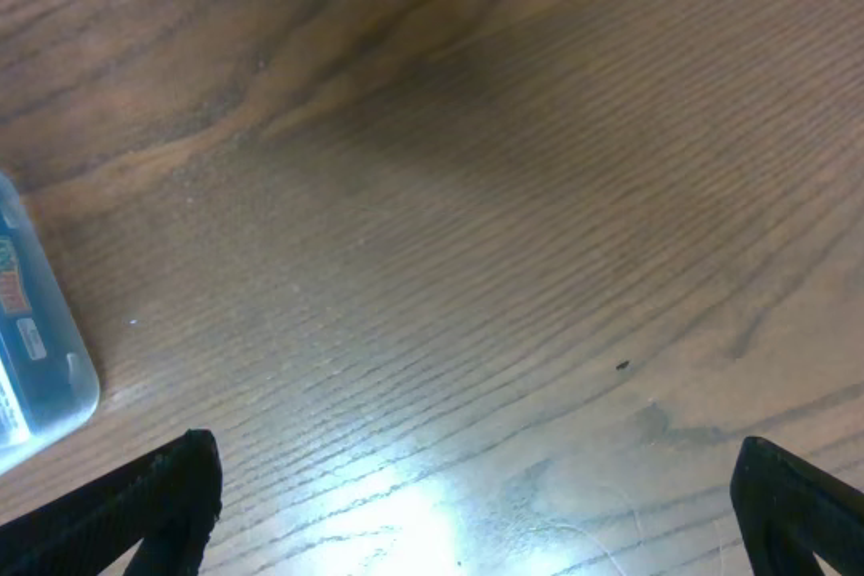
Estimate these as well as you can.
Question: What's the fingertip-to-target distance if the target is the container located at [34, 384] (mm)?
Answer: About 184 mm

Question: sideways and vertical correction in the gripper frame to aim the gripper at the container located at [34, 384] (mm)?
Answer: 160 mm left; 39 mm down

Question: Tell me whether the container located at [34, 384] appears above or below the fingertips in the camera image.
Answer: Above

